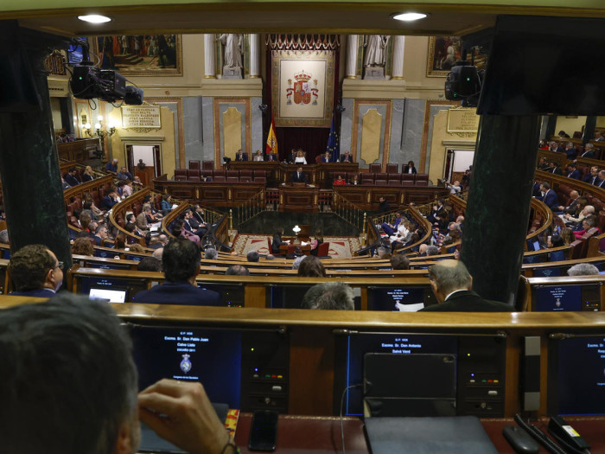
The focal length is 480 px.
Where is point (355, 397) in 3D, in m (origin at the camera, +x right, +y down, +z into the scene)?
(0.19, 0.62, 1.78)

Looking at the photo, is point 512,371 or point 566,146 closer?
point 512,371

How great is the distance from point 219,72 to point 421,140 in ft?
24.5

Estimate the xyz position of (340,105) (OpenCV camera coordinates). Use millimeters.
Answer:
(1289, -4237, 16940)

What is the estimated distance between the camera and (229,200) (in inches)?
549

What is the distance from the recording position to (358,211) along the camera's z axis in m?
14.1

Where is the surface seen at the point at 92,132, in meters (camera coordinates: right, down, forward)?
(-7.95, -3.57, 17.82)

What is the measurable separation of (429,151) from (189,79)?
888 centimetres

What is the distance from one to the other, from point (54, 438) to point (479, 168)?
10.7 ft

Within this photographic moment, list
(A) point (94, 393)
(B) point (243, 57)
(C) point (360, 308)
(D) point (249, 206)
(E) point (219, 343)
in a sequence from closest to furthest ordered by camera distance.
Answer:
1. (A) point (94, 393)
2. (E) point (219, 343)
3. (C) point (360, 308)
4. (D) point (249, 206)
5. (B) point (243, 57)

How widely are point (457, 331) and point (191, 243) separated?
1.48 metres

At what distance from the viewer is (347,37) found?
17.3 m

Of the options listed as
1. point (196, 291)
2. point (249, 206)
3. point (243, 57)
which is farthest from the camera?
point (243, 57)

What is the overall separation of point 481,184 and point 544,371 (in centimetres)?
177

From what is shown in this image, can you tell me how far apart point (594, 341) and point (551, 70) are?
1584mm

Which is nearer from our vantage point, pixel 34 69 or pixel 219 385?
pixel 219 385

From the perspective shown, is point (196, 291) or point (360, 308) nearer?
point (196, 291)

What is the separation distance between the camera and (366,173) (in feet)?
50.9

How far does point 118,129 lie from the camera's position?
17.7 meters

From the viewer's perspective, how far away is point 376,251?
30.4ft

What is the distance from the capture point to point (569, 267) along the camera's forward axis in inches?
168

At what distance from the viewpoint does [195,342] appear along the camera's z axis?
5.69 ft

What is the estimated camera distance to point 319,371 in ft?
5.87
